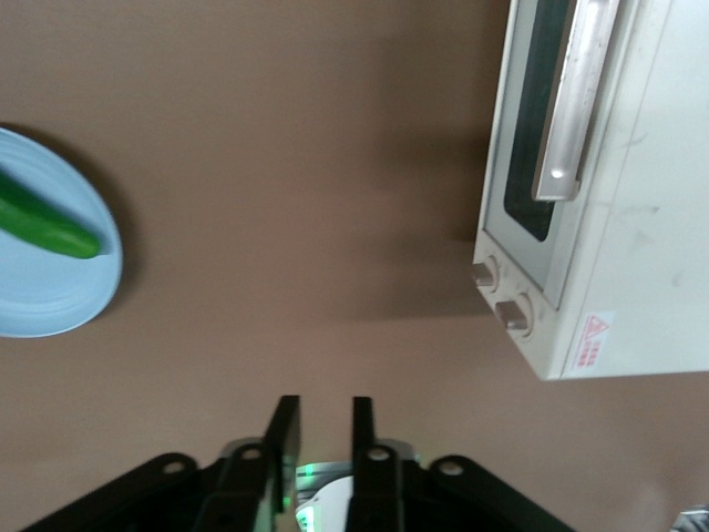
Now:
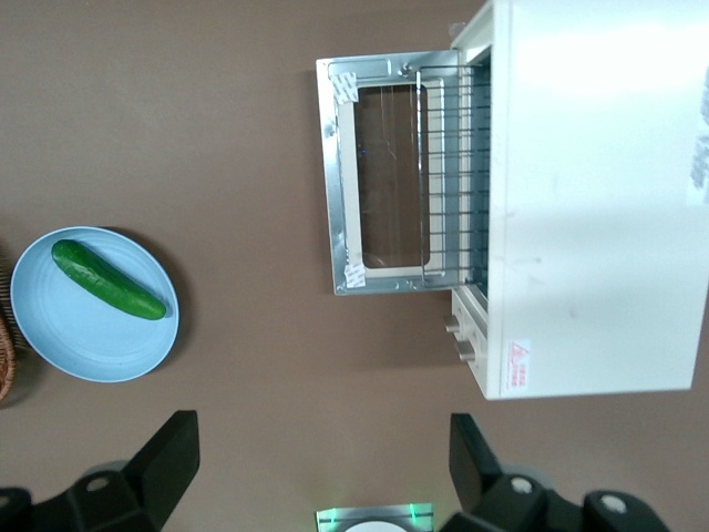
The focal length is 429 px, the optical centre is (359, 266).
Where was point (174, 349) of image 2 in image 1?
[116, 296]
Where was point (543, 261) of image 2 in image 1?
[660, 210]
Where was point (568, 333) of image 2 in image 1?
[663, 304]
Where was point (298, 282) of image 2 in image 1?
[282, 212]
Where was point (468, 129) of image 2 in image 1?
[538, 11]
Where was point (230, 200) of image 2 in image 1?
[189, 93]
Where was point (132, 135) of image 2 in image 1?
out of view
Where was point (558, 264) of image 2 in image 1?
[678, 216]
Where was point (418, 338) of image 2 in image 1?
[425, 285]
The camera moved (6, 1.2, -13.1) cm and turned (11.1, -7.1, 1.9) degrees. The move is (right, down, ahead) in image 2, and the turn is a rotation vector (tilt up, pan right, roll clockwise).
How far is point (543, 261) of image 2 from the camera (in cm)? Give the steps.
Same point in image 1: (660, 210)
Lens distortion: small
Without the rotation = (660, 210) rotated by (-11.1, 7.1, -1.9) degrees = (743, 280)
Parallax in x = 743 - 543 = 200 px
Pixels from centre = 743 - 359 = 384 px
Depth = (focal length * move right - pixels from centre * move ahead) / parallax = (429 * 6 - 384 * (-13.1)) / 200 = (2574 - (-5030.4)) / 200 = 7604.4 / 200 = 38.0 cm
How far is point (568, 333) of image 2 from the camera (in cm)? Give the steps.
Same point in image 1: (663, 304)
Lens distortion: small
Without the rotation = (663, 304) rotated by (-11.1, 7.1, -1.9) degrees = (768, 387)
Parallax in x = 768 - 568 = 200 px
Pixels from centre = 768 - 359 = 409 px
Depth = (focal length * move right - pixels from centre * move ahead) / parallax = (429 * 6 - 409 * (-13.1)) / 200 = (2574 - (-5357.9)) / 200 = 7931.9 / 200 = 39.7 cm
